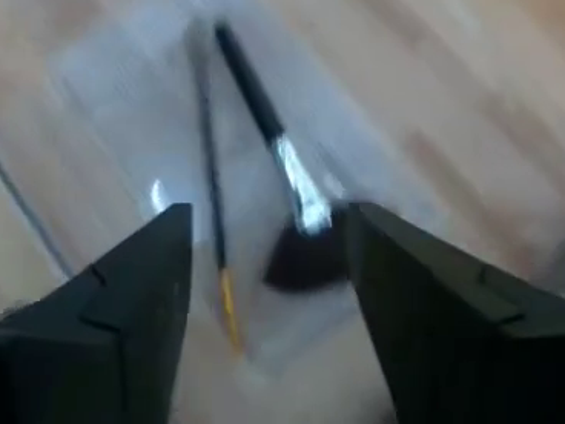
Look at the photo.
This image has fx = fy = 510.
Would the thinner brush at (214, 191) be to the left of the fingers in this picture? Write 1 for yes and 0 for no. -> 1
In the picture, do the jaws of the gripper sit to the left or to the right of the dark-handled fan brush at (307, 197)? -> Left.
